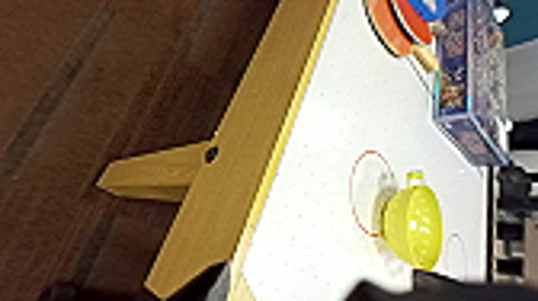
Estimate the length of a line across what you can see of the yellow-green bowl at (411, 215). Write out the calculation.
Real size: about 10.0 cm
Opposite edges: (411, 187), (411, 264)
Apparent size = 264 - 187 = 77 px
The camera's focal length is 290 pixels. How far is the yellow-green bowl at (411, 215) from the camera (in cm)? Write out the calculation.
Depth = focal length * real size / apparent size = 290 * 10.0 / 77 = 37.7 cm
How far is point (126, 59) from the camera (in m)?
0.989
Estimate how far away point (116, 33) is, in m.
0.978
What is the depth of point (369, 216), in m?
0.416
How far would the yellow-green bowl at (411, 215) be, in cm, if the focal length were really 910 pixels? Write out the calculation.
Depth = focal length * real size / apparent size = 910 * 10.0 / 77 = 118.2 cm
